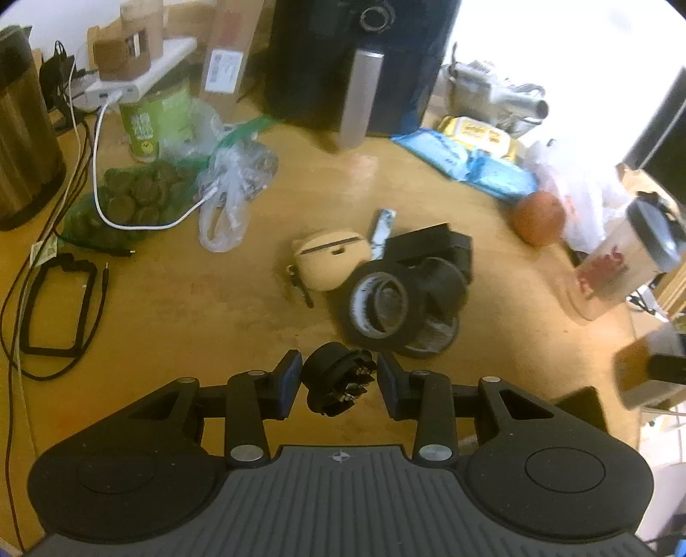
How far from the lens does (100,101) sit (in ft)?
0.70

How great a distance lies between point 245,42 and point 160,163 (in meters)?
0.18

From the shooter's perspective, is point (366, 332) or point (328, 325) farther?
point (328, 325)

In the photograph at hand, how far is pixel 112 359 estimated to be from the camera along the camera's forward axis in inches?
8.57

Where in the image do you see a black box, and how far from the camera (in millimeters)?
(429,242), 296 millimeters

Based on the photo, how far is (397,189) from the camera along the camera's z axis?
1.286ft

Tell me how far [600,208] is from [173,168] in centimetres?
56.6

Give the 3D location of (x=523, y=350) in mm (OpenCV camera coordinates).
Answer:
(199, 70, 299)

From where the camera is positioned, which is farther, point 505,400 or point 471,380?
point 471,380

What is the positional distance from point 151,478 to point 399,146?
1.614 ft

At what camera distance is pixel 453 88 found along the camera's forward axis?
1.501 feet

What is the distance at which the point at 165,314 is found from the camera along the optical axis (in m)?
0.25

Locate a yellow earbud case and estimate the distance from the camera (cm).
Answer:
(330, 262), 26.3 cm

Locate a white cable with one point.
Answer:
[138,228]

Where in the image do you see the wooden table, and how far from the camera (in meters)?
(172, 300), 0.257 meters

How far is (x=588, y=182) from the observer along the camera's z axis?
0.35 m

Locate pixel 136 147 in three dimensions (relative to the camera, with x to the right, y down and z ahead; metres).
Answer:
(-0.263, -0.178, 0.321)

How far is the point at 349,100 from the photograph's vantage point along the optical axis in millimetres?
326

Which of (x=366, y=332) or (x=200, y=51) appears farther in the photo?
(x=200, y=51)

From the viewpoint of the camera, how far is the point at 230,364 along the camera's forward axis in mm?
241

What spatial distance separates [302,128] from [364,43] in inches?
6.47
